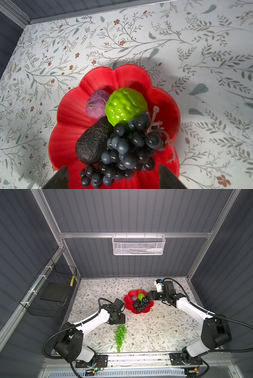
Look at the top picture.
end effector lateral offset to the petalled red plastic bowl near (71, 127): Left by 9.3 cm.
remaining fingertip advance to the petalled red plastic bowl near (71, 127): 17.6 cm.
